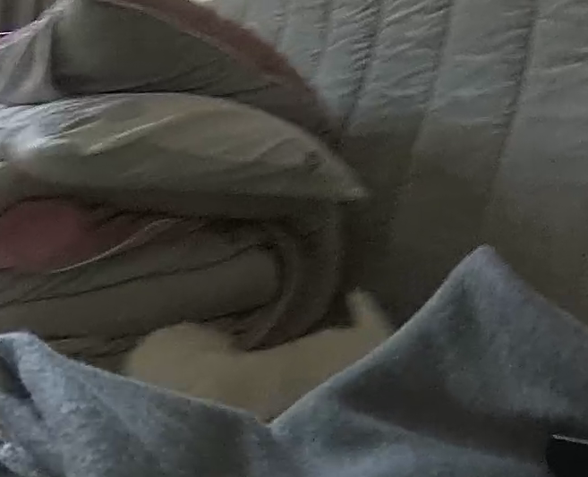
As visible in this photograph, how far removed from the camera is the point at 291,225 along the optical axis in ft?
2.859

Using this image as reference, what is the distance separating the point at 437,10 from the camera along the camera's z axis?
877 mm

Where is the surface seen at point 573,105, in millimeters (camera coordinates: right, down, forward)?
(304, -155, 673)

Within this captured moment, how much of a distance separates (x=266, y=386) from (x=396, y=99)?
1.591 feet

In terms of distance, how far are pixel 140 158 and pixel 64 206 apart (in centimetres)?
11.6

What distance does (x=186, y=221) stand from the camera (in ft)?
2.560

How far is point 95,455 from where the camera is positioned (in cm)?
13.1

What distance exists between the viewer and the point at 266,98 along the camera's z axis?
33.32 inches

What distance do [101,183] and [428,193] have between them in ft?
1.287

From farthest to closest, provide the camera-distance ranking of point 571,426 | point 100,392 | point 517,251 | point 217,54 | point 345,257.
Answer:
point 345,257, point 217,54, point 517,251, point 571,426, point 100,392

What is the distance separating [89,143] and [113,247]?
0.525ft

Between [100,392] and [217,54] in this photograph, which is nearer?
[100,392]

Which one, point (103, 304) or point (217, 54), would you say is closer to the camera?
point (103, 304)

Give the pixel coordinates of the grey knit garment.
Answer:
[370, 473]

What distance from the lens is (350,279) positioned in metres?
0.901

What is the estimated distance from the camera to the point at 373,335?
2.147 ft

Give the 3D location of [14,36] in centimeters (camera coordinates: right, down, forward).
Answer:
(-36.9, -30.1, 85.9)

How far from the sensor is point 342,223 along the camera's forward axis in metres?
0.914
